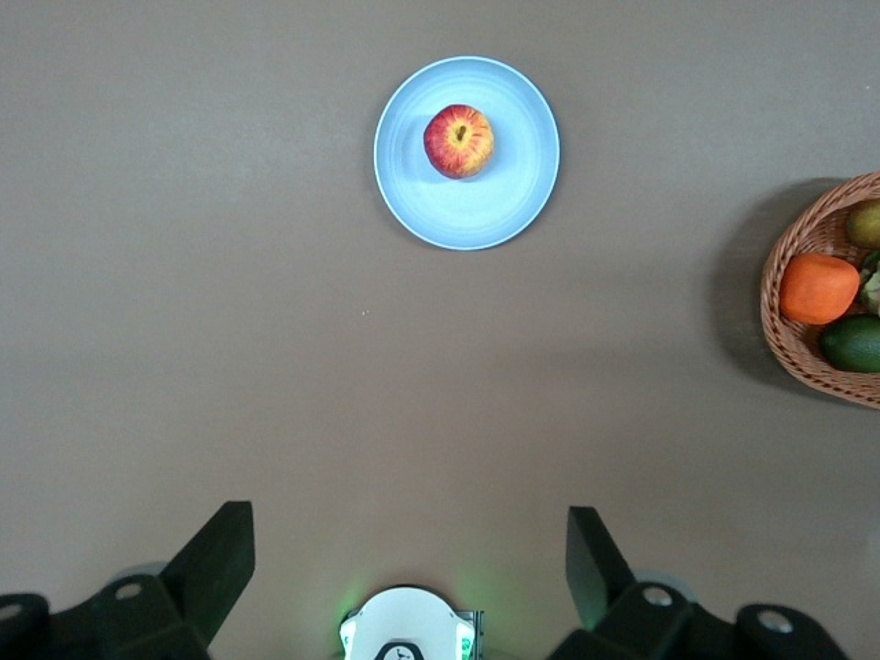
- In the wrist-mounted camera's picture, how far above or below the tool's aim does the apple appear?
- 8.8 in up.
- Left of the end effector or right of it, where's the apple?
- Right.
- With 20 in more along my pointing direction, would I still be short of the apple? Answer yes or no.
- No.
